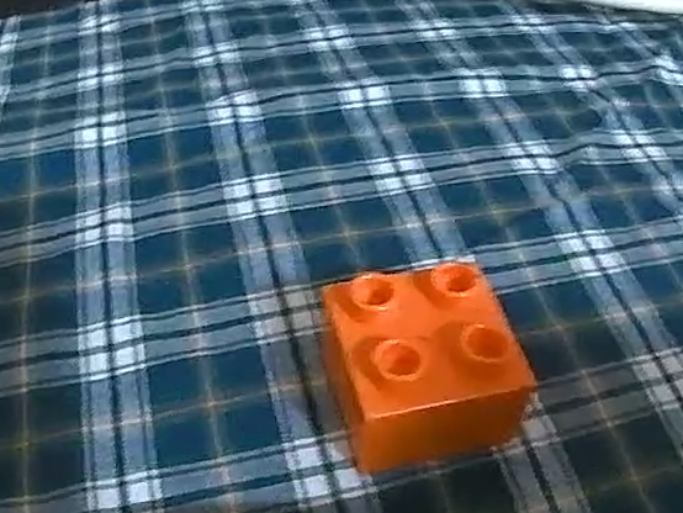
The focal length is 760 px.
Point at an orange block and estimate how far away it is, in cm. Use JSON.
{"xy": [425, 363], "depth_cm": 12.7}
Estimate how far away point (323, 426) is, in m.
0.146
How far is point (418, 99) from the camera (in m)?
0.213
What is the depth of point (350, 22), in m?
0.245
